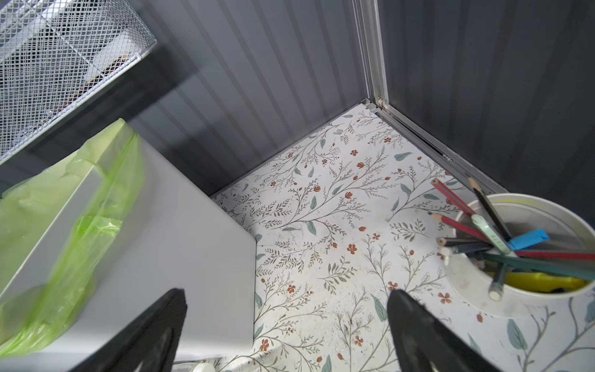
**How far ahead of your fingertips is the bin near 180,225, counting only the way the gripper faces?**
Estimated 16.8 centimeters.

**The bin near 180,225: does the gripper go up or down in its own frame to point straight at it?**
Move the gripper down.

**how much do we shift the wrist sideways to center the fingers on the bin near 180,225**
Roughly 14.1 centimeters left for the bin near 180,225.

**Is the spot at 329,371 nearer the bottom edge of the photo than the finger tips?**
Yes.

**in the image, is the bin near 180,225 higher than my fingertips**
Yes.

